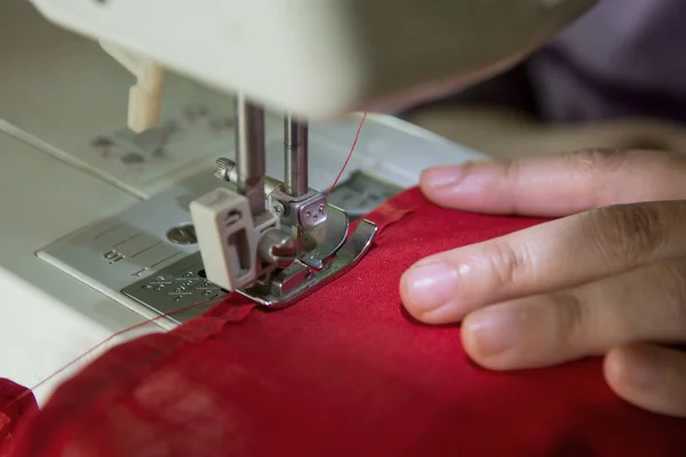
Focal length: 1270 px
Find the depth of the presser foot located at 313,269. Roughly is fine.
Roughly 0.32 m.
